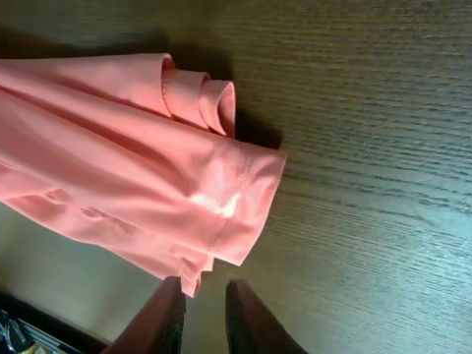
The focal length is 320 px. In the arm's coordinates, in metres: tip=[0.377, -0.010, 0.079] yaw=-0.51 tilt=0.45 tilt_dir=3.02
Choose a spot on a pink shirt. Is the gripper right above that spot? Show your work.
Pink shirt: at (85, 139)
Going straight down, the gripper lands at: (263, 179)
Error right in the picture ≈ -0.101 m
Error up in the picture ≈ 0.000 m
Picture right, in the arm's axes = (cos(yaw), sin(yaw)) = (cos(-0.51), sin(-0.51)) = (0.873, -0.488)
Picture up, in the arm's axes = (-sin(yaw), cos(yaw)) = (0.488, 0.873)
Move = error right · picture right + error up · picture up = -0.101 · (0.873, -0.488) + 0.000 · (0.488, 0.873) = (-0.088, 0.049) m
New position = tip + move = (0.377, -0.010) + (-0.088, 0.049) = (0.289, 0.039) m
Length of the move = √((-0.088)² + 0.049²) = 0.101 m
Lined up (within 0.02 m)? 0.101 ≥ 0.02, so no
